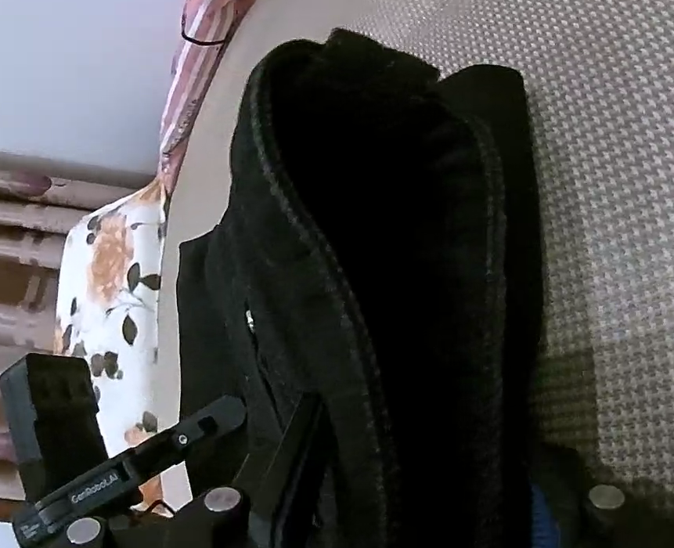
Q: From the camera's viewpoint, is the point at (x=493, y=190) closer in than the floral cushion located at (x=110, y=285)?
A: Yes.
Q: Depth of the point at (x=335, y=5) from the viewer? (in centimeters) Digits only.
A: 26.1
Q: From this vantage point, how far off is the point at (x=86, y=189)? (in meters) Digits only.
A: 1.202
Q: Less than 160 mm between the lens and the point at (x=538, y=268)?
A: Yes.
